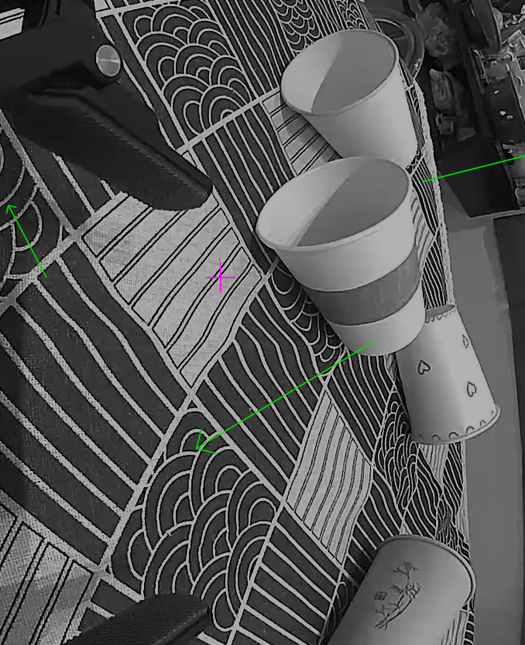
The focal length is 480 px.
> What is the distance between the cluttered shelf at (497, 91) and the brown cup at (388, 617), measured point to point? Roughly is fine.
approx. 95 cm
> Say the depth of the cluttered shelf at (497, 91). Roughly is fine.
approx. 80 cm
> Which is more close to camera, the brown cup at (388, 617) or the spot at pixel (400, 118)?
the brown cup at (388, 617)
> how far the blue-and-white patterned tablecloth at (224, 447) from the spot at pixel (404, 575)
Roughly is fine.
approx. 13 cm
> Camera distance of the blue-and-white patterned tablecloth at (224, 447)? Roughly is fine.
approx. 19 cm
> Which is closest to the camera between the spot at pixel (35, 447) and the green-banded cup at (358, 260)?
the spot at pixel (35, 447)
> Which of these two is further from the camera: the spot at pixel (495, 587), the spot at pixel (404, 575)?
the spot at pixel (495, 587)
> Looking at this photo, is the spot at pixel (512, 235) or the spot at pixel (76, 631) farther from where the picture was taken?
the spot at pixel (512, 235)
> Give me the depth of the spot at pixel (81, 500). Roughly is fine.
approx. 13 cm
